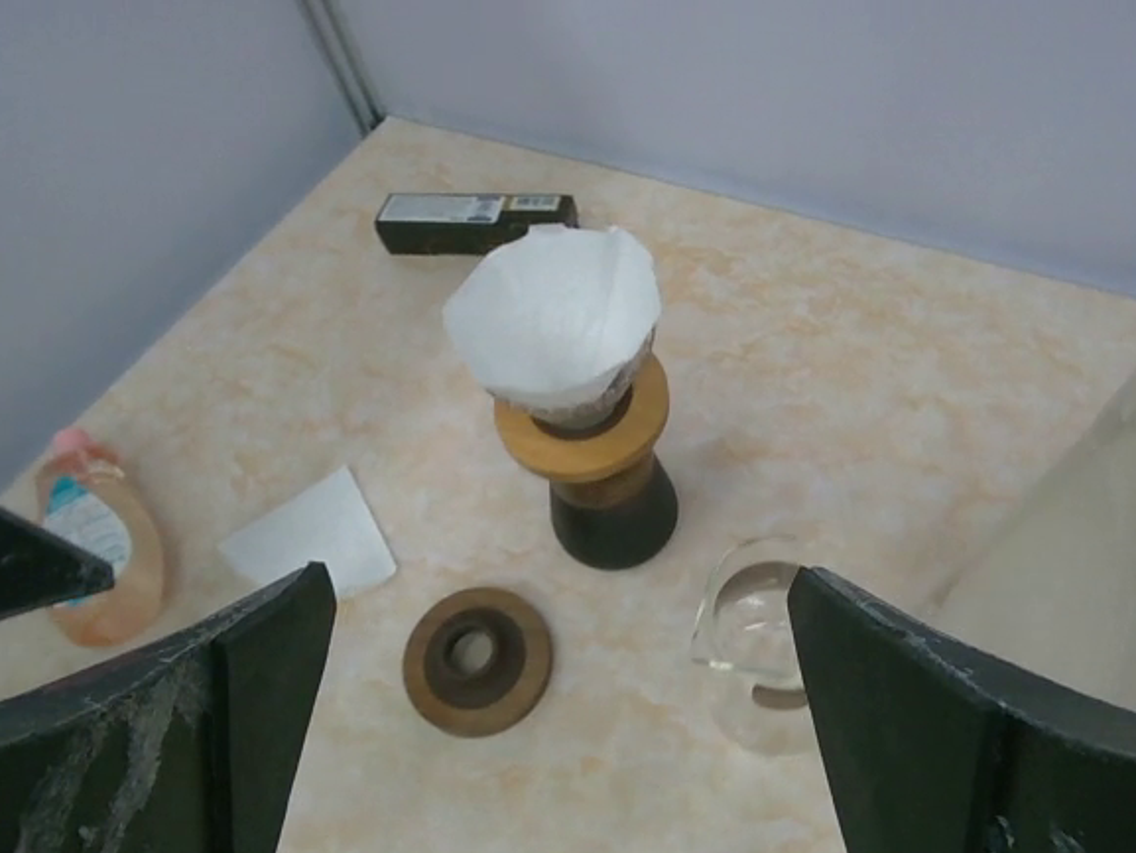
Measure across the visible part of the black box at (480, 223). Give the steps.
True size ≈ 19.1 cm
Endpoints: (377, 223), (577, 223)
Size in the image = 577 - 377 = 200 px
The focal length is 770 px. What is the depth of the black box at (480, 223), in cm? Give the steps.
Distance from the camera = focal length · true size / size in the image = 770 · 19.1 / 200 = 73.5 cm
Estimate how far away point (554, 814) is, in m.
0.458
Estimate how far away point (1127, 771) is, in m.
0.061
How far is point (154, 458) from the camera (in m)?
0.671
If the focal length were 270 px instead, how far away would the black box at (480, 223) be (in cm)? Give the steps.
Distance from the camera = focal length · true size / size in the image = 270 · 19.1 / 200 = 25.8 cm
